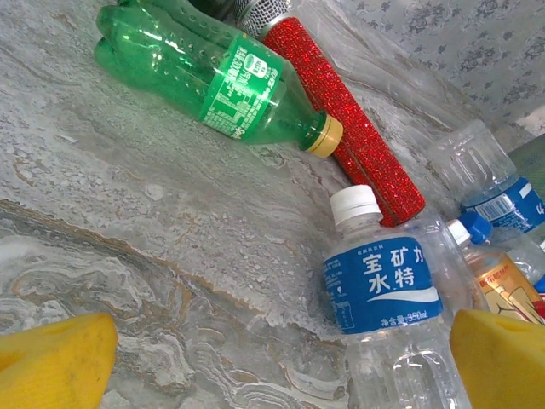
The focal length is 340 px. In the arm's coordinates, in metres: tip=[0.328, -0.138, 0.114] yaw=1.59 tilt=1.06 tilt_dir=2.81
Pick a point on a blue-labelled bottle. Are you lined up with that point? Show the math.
Blue-labelled bottle: at (382, 281)
Spot straight below the gripper: (177, 357)
Error right in the picture ≈ 0.089 m
Error up in the picture ≈ 0.038 m
Picture right, in the arm's axes = (cos(yaw), sin(yaw)) = (cos(1.59), sin(1.59)) = (-0.019, 1.000)
Picture up, in the arm's axes = (-sin(yaw), cos(yaw)) = (-1.000, -0.019)
Move = error right × picture right + error up × picture up = 0.089 × (-0.019, 1.000) + 0.038 × (-1.000, -0.019) = (-0.040, 0.088) m
Target = tip + move = (0.328, -0.138) + (-0.040, 0.088) = (0.288, -0.050) m
Length of the move = √((-0.040)² + 0.088²) = 0.097 m
Lined up (within 0.02 m)? 0.097 ≥ 0.02, so no
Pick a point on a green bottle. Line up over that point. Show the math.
Green bottle: at (214, 85)
Spot straight below the gripper: (177, 357)
Error right in the picture ≈ -0.015 m, ignoring height (the point only appears right of the landing spot because of the viewpoint)
Error up in the picture ≈ 0.138 m
Picture right, in the arm's axes = (cos(yaw), sin(yaw)) = (cos(1.59), sin(1.59)) = (-0.019, 1.000)
Picture up, in the arm's axes = (-sin(yaw), cos(yaw)) = (-1.000, -0.019)
Move = error right × picture right + error up × picture up = -0.015 × (-0.019, 1.000) + 0.138 × (-1.000, -0.019) = (-0.138, -0.018) m
Target = tip + move = (0.328, -0.138) + (-0.138, -0.018) = (0.190, -0.156) m
Length of the move = √((-0.138)² + (-0.018)²) = 0.139 m
Lined up to begin with (within 0.02 m)? 0.139 ≥ 0.02, so no
